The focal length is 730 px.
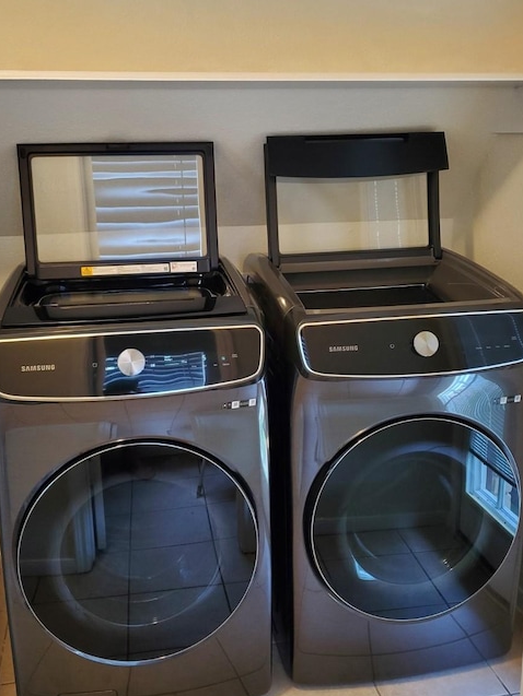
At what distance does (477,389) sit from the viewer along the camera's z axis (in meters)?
1.58

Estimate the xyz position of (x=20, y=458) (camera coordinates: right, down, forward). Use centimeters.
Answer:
(-47, 21, 141)

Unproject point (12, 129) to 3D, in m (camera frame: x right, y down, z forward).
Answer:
(-0.59, -0.52, 1.70)

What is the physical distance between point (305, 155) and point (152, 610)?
114cm

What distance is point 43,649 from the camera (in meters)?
1.55

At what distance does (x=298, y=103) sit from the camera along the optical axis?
70.7 inches

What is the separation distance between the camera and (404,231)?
2032 millimetres

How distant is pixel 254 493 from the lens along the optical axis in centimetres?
153

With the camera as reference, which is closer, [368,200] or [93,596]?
[93,596]

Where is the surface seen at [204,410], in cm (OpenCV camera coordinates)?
(-12, 12, 146)

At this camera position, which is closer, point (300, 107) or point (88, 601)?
point (88, 601)

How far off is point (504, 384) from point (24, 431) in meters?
1.01

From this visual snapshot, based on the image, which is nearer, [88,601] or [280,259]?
[88,601]

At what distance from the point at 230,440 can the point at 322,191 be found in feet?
2.66

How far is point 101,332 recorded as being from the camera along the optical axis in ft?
4.60

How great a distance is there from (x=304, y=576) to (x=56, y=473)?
597mm

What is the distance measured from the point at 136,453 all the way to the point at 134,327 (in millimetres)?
253

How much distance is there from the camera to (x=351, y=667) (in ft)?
5.72

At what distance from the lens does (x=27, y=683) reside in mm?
1567

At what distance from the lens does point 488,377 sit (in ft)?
5.18

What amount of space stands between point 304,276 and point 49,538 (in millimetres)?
888
